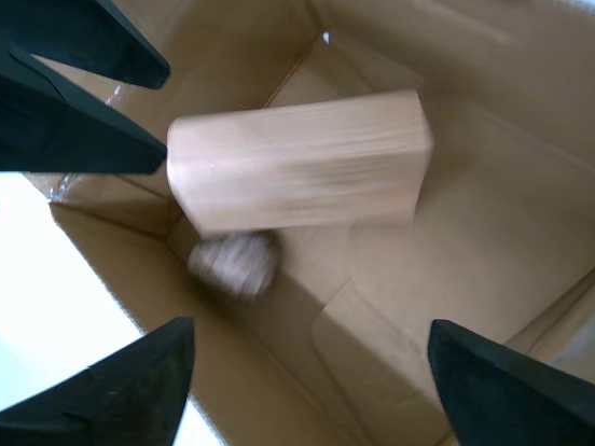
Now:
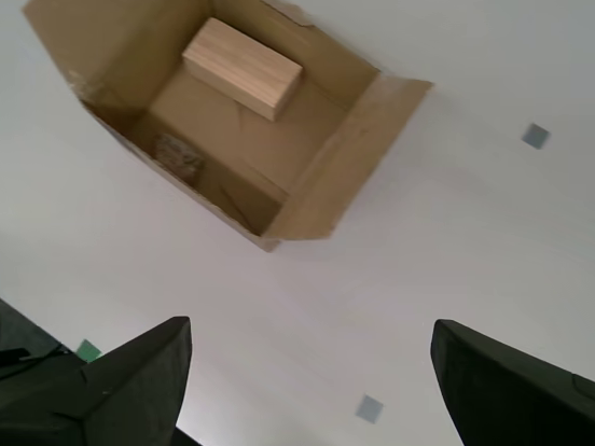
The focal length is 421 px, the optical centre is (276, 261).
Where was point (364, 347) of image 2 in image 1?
out of view
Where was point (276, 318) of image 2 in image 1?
out of view
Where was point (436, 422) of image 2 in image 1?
out of view
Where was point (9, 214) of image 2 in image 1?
[23, 334]
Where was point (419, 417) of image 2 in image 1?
out of view
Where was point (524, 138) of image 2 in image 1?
out of view
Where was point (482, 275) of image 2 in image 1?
out of view
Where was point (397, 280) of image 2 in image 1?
out of view
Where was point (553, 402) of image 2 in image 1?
on the gripper
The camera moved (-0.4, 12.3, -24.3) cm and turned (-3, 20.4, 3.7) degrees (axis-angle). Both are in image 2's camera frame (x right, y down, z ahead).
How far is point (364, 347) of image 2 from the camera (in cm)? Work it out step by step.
Match in image 1: out of view, so can't triangulate
Estimated depth ≈ 47.5 cm
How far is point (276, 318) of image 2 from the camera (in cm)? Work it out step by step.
Match in image 1: out of view, so can't triangulate
Estimated depth ≈ 48.3 cm
